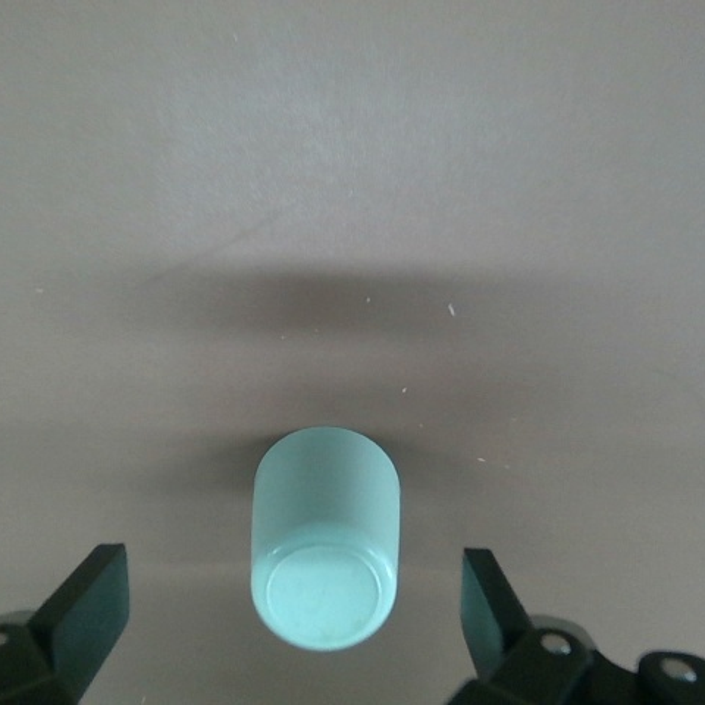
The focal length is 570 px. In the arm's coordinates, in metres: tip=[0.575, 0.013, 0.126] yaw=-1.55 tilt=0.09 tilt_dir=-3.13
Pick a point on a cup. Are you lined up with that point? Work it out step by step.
Cup: pixel (325, 529)
Where the gripper would land: (314, 422)
Gap right in the picture ~ 0.007 m
Gap up in the picture ~ -0.016 m
Picture right, in the arm's axes = (cos(yaw), sin(yaw)) = (cos(-1.55), sin(-1.55)) = (0.021, -1.000)
Picture up, in the arm's axes = (-sin(yaw), cos(yaw)) = (1.000, 0.021)
Move = gap right * picture right + gap up * picture up = 0.007 * (0.021, -1.000) + (-0.016) * (1.000, 0.021) = (-0.016, -0.007) m
Target = tip + move = (0.575, 0.013) + (-0.016, -0.007) = (0.559, 0.006) m
Distance to move = sqrt((-0.016)**2 + (-0.007)**2) = 0.017 m
Lined up (within 0.02 m)? 0.017 < 0.02, so yes
